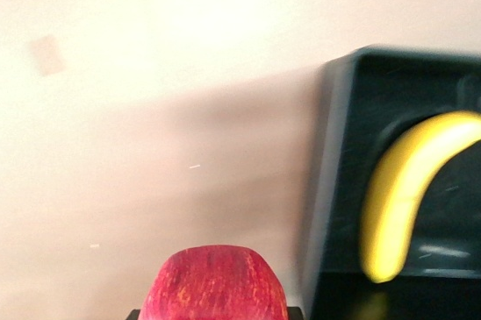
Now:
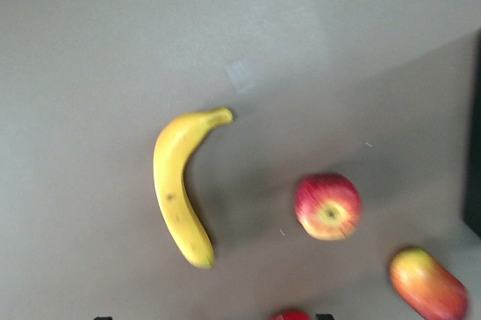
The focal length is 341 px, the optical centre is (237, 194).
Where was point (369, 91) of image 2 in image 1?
[196, 109]
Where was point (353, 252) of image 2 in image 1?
hidden
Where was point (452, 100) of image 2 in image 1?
[287, 137]
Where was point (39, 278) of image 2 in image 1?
out of view
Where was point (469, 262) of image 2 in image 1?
hidden
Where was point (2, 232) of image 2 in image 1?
out of view
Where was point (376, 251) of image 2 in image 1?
hidden
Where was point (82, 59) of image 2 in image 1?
out of view
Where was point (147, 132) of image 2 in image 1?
out of view
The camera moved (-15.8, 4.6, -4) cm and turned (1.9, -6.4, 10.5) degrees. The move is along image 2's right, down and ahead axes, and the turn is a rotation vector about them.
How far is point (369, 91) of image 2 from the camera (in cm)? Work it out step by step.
Same point in image 1: (196, 109)
Lens distortion: small
Corrected for the turn = (196, 109) rotated by (-1.9, 6.4, -10.5) degrees = (221, 127)
Shift in x = 221 − 369 = -148 px
Pixels from centre = 221 − 237 = -16 px
Depth = (focal length × move right − pixels from centre × move ahead) ÷ shift = (341 × (-15.8) − (-16) × (-4)) ÷ (-148) = (-5387.8 − 64) ÷ (-148) = -5451.8 ÷ (-148) = 36.8 cm
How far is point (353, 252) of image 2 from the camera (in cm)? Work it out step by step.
Same point in image 1: hidden, so can't triangulate
Depth ≈ 43.0 cm
